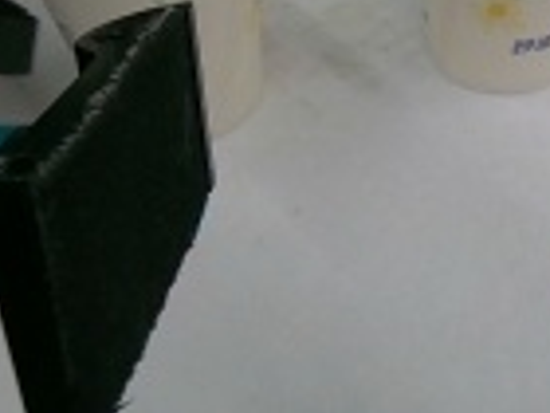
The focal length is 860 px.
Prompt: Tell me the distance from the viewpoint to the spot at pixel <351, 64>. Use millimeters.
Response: Looks like 300 mm.

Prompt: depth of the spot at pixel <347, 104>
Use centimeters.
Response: 28.4 cm, roughly.

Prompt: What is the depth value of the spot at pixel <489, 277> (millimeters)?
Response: The camera is 226 mm from the spot at pixel <489, 277>.

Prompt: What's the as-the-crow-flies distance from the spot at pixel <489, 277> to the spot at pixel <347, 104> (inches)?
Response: Roughly 3.3 in.

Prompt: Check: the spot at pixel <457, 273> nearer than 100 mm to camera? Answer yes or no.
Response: No.

